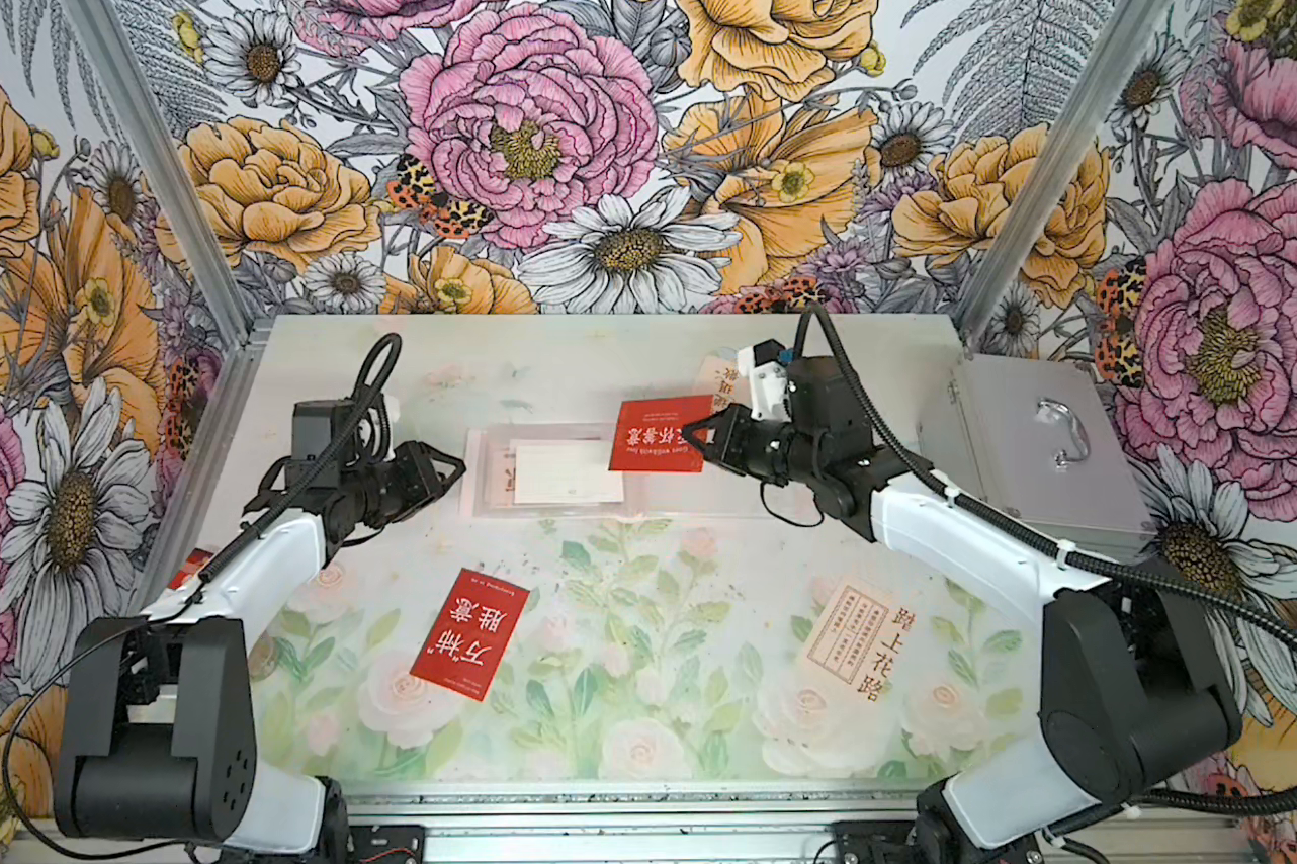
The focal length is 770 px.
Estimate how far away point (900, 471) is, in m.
0.646
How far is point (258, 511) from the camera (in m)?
0.643
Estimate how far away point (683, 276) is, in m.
1.218
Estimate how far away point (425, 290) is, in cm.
123.9
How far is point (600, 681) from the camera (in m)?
0.878
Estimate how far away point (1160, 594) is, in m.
0.466
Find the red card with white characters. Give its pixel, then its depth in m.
(465, 646), 0.900 m
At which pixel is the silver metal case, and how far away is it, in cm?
(1052, 440), 91.4 cm
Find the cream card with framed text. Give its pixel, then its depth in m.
(860, 634), 0.908 m
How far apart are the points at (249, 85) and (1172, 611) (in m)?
1.059
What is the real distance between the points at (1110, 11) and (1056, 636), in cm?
81.7
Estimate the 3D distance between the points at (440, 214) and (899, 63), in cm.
63.9
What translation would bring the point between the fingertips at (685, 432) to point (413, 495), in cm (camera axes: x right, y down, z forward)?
-29.7, 6.2, -8.1
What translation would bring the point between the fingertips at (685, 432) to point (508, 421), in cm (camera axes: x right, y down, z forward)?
-22.5, -0.4, 22.8
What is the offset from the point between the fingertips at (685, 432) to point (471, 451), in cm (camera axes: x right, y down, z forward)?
-27.2, 3.7, 18.9
